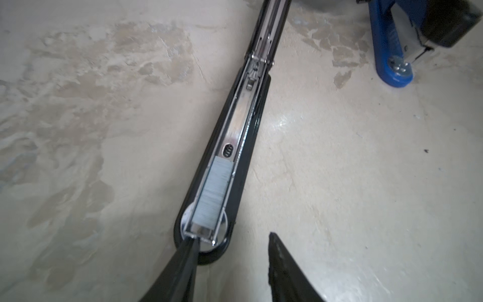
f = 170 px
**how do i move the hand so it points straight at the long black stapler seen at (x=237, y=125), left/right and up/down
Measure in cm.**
right: 0.5 centimeters, up: 4.5 centimeters

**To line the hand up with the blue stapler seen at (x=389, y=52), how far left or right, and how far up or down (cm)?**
right: 18.6 centimeters, up: 9.1 centimeters

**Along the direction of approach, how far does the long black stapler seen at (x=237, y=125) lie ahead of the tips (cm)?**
5.5 centimeters

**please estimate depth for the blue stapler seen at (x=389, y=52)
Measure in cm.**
19.5 centimeters

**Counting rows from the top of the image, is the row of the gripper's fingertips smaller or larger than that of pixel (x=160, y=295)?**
smaller

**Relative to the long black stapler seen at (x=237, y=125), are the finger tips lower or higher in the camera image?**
lower

